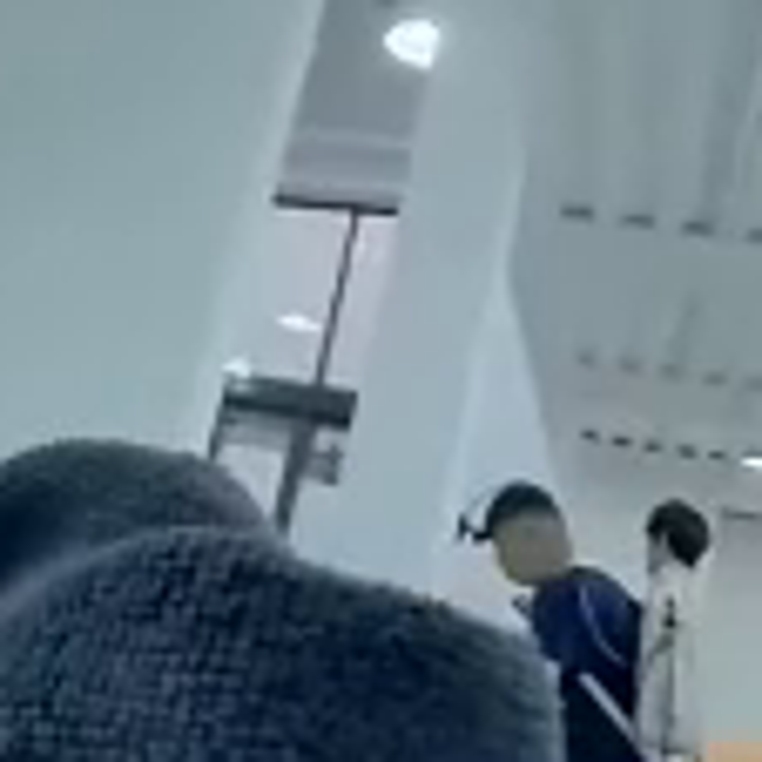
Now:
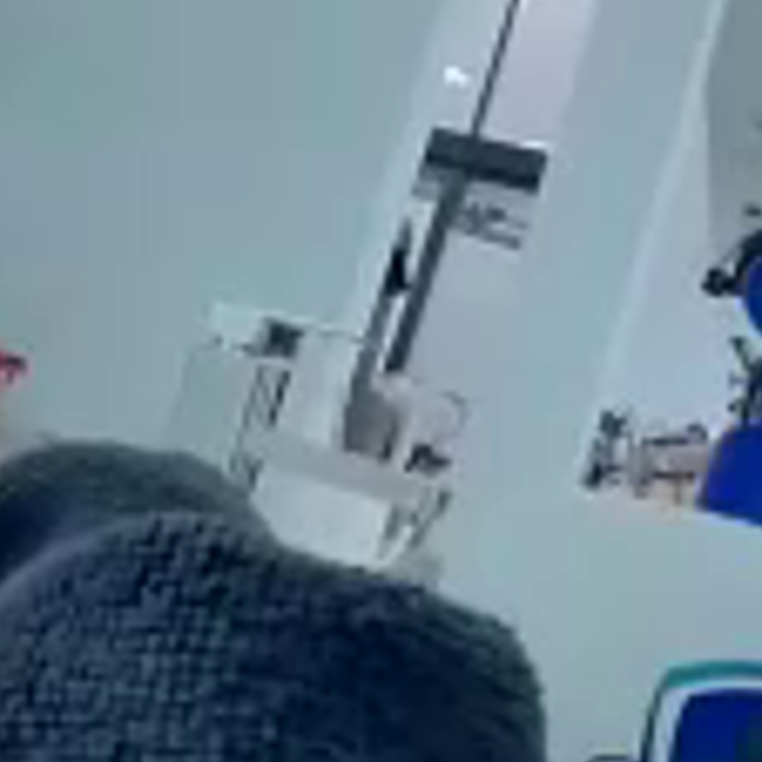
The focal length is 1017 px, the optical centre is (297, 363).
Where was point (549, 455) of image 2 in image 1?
hidden
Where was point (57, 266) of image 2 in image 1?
out of view
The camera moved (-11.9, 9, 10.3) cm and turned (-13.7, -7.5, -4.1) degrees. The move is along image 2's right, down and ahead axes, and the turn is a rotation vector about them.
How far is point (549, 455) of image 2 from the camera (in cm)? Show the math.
Match in image 1: hidden, so can't triangulate
Depth ≈ 199.2 cm
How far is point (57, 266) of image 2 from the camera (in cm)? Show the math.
Match in image 1: out of view, so can't triangulate
Depth ≈ 139.6 cm
